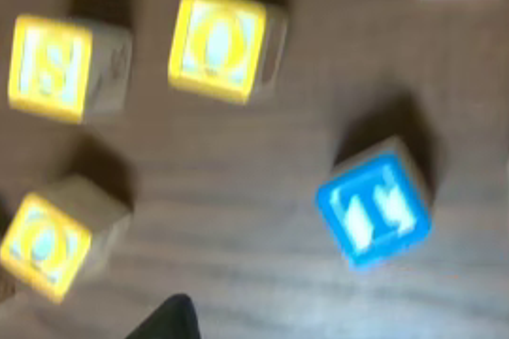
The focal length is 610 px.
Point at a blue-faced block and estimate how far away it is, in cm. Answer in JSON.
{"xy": [372, 200], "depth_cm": 20.0}
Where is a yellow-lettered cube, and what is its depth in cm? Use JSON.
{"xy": [70, 66], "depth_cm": 21.2}
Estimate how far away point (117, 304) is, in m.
0.255
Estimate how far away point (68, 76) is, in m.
0.213
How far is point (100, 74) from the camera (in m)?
0.220
